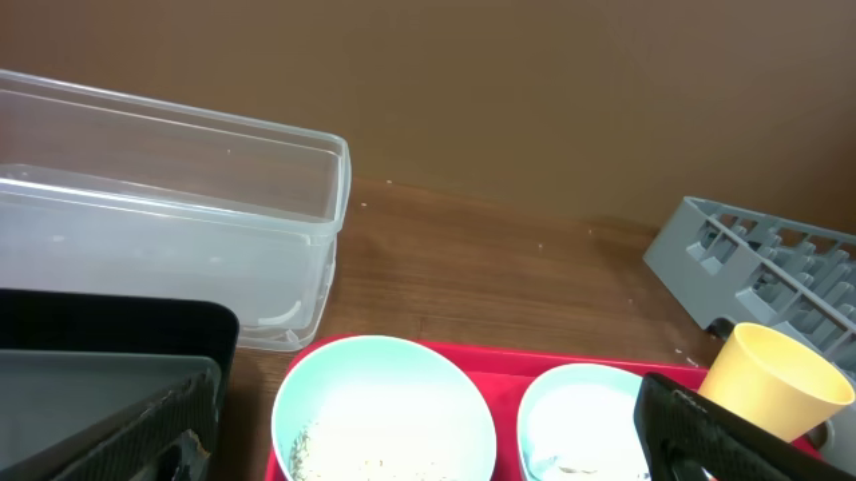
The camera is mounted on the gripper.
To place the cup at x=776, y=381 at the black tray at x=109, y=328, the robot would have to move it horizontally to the left in the image.
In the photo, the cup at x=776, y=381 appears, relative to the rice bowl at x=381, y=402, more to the right.
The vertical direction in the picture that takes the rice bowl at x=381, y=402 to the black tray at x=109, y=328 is up.
